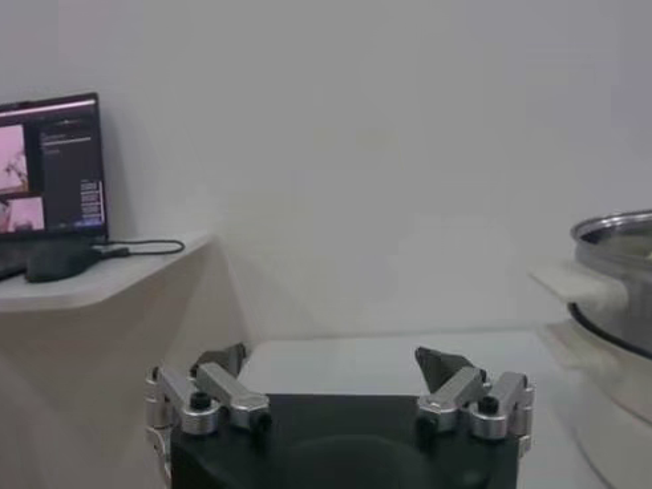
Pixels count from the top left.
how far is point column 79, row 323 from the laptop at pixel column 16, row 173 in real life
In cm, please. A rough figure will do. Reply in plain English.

The real-world distance between the laptop at pixel column 16, row 173 and point column 79, row 323 is approximately 30 cm.

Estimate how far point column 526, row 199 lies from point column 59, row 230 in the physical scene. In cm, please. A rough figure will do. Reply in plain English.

Point column 526, row 199 lies at a distance from point column 59, row 230 of about 79 cm.

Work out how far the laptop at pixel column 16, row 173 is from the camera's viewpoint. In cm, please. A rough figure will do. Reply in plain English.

The depth of the laptop at pixel column 16, row 173 is 75 cm.

